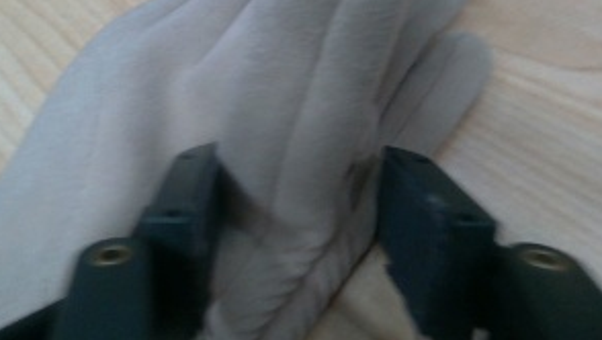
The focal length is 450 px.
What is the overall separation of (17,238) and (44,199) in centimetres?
1.0

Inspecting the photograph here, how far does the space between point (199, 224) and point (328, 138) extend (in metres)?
0.030

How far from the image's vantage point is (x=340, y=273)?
0.092 metres

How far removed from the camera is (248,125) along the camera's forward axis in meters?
0.089

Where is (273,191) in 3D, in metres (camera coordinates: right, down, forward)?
(-0.006, 0.004, 0.090)

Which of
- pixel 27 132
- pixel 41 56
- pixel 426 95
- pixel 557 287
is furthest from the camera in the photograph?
pixel 41 56

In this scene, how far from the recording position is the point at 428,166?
8.9cm

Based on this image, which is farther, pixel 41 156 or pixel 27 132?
pixel 27 132

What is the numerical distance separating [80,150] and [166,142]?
2.4 centimetres

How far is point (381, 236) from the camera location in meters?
0.094

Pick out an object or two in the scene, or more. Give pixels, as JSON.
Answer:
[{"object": "glove", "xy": [304, 72]}]

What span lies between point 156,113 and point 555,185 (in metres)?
0.097

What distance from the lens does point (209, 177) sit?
0.278ft

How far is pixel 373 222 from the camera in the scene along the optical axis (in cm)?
9.5

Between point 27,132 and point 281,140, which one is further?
point 27,132

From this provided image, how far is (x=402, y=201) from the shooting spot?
8.5 cm

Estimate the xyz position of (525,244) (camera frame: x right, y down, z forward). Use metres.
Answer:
(0.035, 0.012, 0.074)

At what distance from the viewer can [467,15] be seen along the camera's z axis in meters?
0.134
